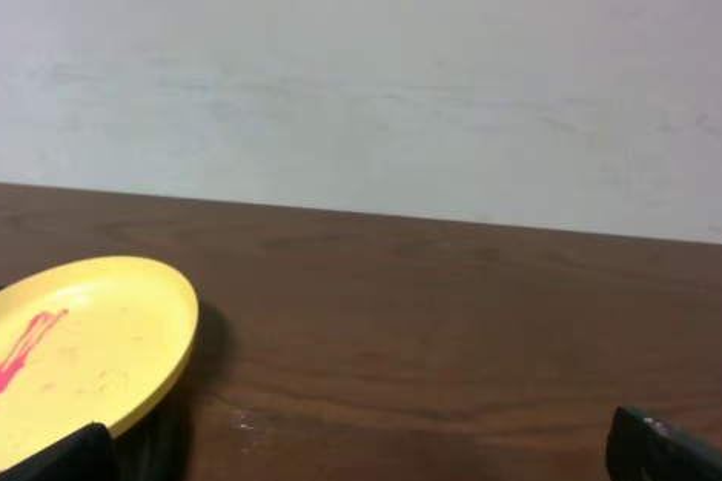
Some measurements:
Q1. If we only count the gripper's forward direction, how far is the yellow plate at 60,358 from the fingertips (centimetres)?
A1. approximately 21 centimetres

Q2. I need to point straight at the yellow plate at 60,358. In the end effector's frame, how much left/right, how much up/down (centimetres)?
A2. left 20 centimetres, down 12 centimetres

